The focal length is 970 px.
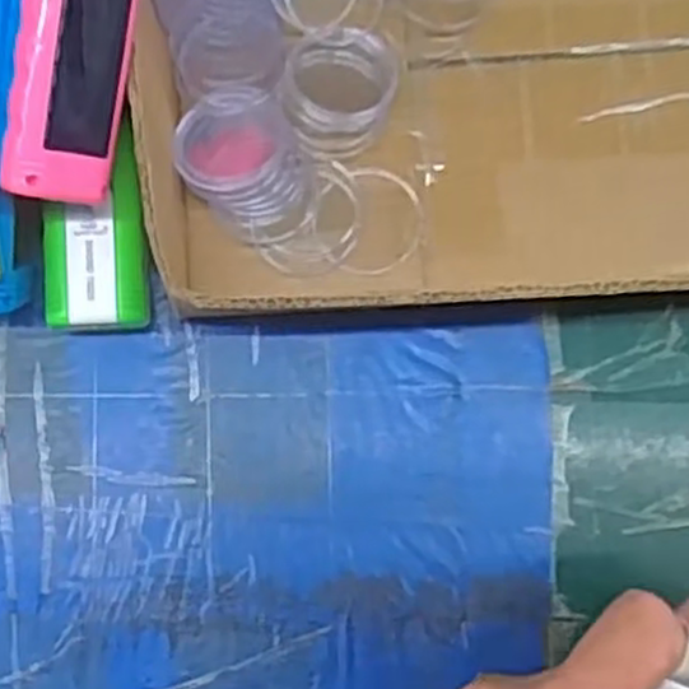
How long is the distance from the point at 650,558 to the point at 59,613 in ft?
0.806

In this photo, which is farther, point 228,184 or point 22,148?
point 228,184

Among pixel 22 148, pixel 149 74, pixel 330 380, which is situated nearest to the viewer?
pixel 22 148

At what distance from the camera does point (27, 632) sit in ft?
1.266

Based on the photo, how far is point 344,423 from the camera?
16.10 inches

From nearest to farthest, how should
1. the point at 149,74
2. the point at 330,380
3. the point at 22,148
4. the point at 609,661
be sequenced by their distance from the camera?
the point at 609,661 → the point at 22,148 → the point at 149,74 → the point at 330,380

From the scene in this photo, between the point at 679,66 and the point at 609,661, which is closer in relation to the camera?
the point at 609,661

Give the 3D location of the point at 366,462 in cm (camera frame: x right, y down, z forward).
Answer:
(0.8, 5.0, 40.8)

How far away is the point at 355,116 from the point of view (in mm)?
414

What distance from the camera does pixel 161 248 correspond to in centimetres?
35.1

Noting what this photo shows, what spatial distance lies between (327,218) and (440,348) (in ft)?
0.236

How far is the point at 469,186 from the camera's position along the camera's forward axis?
1.389 feet

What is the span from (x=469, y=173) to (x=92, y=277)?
0.164 m

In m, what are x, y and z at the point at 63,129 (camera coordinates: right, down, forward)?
(-0.118, -0.090, 0.400)

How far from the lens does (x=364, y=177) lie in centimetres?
41.3

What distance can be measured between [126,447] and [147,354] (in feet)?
0.133

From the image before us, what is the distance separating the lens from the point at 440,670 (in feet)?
1.300

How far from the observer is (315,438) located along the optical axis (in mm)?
407

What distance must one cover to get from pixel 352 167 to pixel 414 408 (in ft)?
0.340

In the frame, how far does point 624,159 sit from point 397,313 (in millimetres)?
114

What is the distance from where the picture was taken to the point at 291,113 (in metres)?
0.410

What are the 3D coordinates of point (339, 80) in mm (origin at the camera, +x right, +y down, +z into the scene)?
(-4, -109, 413)
